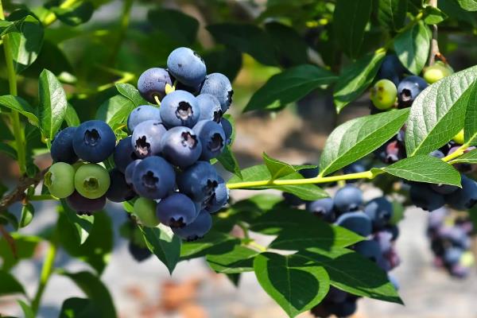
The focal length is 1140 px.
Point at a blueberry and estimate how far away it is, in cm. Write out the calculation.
Pixel: (94, 141)
Opposite edges: (73, 146), (115, 136)
Size in pixels = √((115 - 73)² + (146 - 136)²) = 43 px
True size ≈ 1.6 cm
Depth = focal length × true size / size in pixels = 1140 × 1.6 / 43 = 42.4 cm
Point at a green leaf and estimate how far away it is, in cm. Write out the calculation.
Pixel: (354, 273)
Opposite edges: (299, 251), (401, 300)
Size in pixels = √((401 - 299)² + (300 - 251)²) = 113 px
True size ≈ 5.0 cm
Depth = focal length × true size / size in pixels = 1140 × 5.0 / 113 = 50.4 cm
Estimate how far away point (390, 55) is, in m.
0.54
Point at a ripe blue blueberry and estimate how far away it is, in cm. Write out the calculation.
Pixel: (153, 177)
Opposite edges: (134, 190), (172, 166)
Size in pixels = √((172 - 134)² + (190 - 166)²) = 45 px
True size ≈ 1.5 cm
Depth = focal length × true size / size in pixels = 1140 × 1.5 / 45 = 38.0 cm
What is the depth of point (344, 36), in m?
0.57
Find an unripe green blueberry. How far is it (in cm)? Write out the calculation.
Pixel: (91, 180)
Opposite edges: (76, 170), (106, 190)
Size in pixels = √((106 - 76)² + (190 - 170)²) = 36 px
True size ≈ 1.3 cm
Depth = focal length × true size / size in pixels = 1140 × 1.3 / 36 = 41.2 cm
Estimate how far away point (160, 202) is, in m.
0.40
